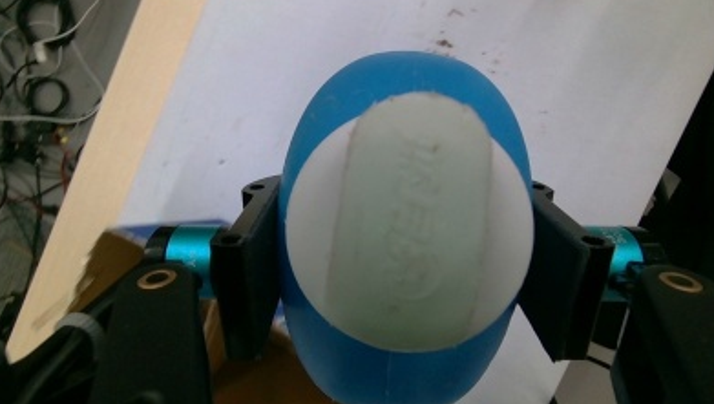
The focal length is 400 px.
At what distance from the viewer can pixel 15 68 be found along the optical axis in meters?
1.269

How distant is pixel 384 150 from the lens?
68 mm

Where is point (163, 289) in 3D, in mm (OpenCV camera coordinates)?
(-33, 15, 68)

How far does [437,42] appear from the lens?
39.8 centimetres

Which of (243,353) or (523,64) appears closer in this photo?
(243,353)

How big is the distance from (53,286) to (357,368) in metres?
0.558

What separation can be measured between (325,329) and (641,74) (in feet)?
1.398

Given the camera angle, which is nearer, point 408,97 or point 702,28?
point 408,97

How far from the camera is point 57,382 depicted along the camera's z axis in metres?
0.061

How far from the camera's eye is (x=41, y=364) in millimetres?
61

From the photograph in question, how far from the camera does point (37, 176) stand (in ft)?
4.148

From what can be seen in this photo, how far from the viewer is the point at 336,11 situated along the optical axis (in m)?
0.413

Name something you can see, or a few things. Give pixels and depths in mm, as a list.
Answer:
- oval white cap (409, 223): 68 mm

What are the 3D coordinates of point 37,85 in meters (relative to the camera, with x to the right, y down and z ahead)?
(-1.033, -0.379, 1.259)

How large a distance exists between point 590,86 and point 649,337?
38.6 cm

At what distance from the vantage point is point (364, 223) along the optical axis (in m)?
0.069

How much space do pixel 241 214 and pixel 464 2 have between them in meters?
0.391

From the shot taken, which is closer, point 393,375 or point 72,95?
point 393,375
